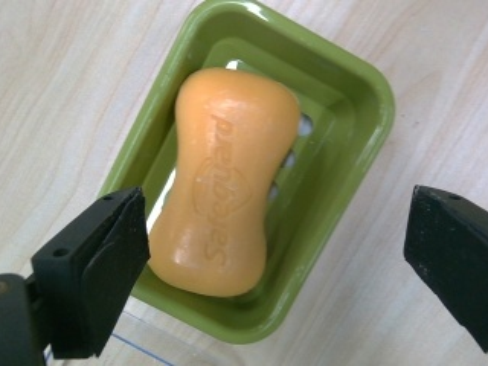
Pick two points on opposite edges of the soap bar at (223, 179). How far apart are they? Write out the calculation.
Real size ~ 8.9 cm
Endpoints: (201, 294), (245, 72)
Size in the image = sqrt((245 - 201)**2 + (294 - 72)**2) = 226 px
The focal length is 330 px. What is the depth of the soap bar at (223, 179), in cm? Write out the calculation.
Distance from the camera = focal length * real size / size in the image = 330 * 8.9 / 226 = 13.0 cm
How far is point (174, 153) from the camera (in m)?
0.153
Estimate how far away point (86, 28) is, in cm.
15.8
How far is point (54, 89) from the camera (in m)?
0.161
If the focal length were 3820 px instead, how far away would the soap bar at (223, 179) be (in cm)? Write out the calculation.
Distance from the camera = focal length * real size / size in the image = 3820 * 8.9 / 226 = 150.4 cm
